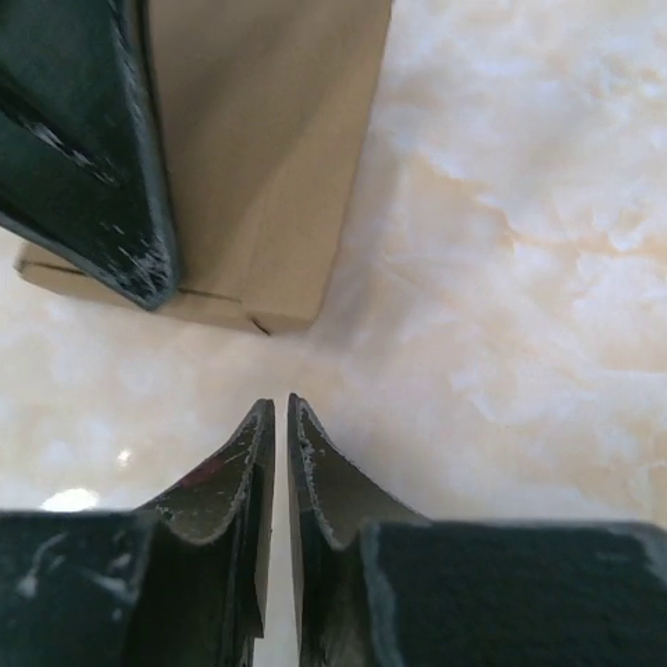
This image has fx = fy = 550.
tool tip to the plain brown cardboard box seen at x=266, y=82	0.107 m
